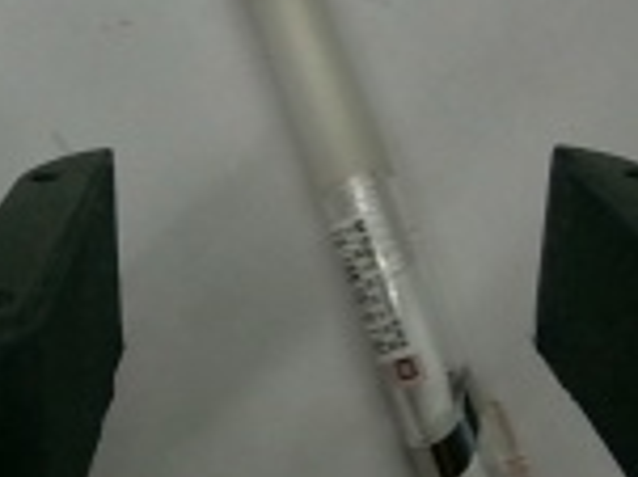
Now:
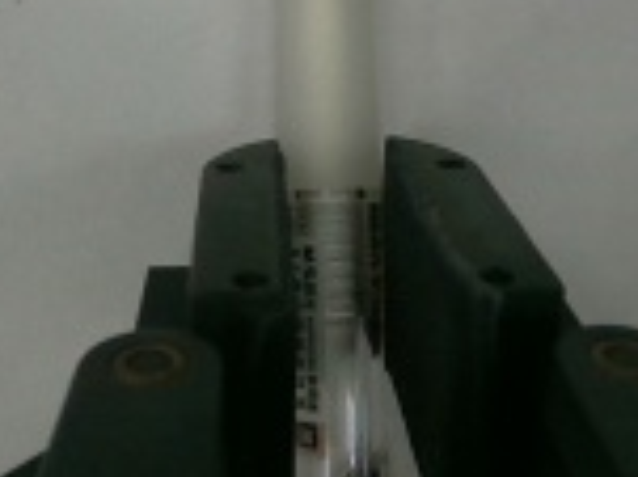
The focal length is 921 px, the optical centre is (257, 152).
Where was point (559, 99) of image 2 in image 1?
[539, 140]
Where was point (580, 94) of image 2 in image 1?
[555, 138]
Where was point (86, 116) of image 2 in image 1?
[171, 116]
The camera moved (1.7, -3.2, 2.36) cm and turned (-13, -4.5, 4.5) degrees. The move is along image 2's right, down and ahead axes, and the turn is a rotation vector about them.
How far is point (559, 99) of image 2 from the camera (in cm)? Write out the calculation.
Match in image 1: (539, 140)
Lens distortion: small
Without the rotation = (539, 140) rotated by (13, 4.5, -4.5) degrees = (621, -103)
Parallax in y = -103 - 99 = -202 px
Pixels from centre = -103 - 152 = -255 px
Depth = (focal length * move down - pixels from centre * move ahead) / parallax = (921 * (-3.2) - (-255) * 2.36) / (-202) = (-2947.2 - (-601.8)) / (-202) = -2345.4 / (-202) = 11.6 cm
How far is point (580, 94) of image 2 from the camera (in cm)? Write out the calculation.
Match in image 1: (555, 138)
Lens distortion: small
Without the rotation = (555, 138) rotated by (13, 4.5, -4.5) degrees = (638, -107)
Parallax in y = -107 - 94 = -201 px
Pixels from centre = -107 - 152 = -259 px
Depth = (focal length * move down - pixels from centre * move ahead) / parallax = (921 * (-3.2) - (-259) * 2.36) / (-201) = (-2947.2 - (-611.24)) / (-201) = -2335.96 / (-201) = 11.6 cm
